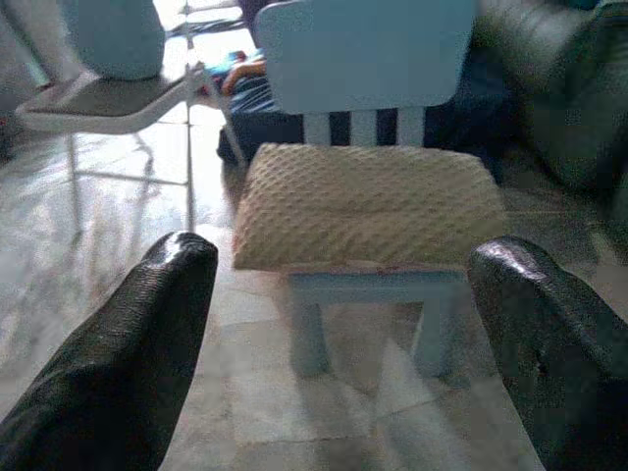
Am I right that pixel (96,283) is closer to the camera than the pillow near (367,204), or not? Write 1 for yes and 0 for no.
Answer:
0
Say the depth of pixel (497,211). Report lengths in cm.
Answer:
It's 60.5cm away.
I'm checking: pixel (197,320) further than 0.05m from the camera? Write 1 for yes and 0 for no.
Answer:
1
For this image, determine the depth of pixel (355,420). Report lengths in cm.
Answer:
About 78.5cm.
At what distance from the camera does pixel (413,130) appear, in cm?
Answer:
Depth: 76.0cm.
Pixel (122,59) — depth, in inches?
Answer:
39.8in from the camera.
